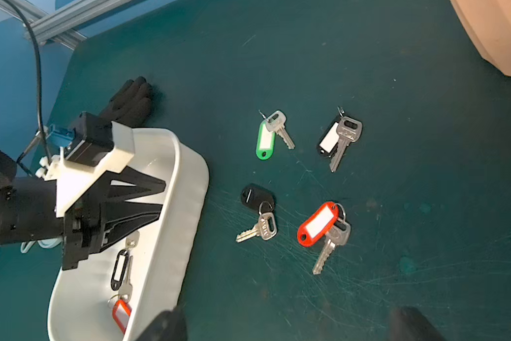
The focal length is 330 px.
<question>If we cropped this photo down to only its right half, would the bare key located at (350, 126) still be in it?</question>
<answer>Yes</answer>
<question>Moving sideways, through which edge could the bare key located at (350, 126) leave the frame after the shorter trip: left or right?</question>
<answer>Right</answer>
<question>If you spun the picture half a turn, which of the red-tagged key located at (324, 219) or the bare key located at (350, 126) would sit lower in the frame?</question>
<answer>The bare key</answer>
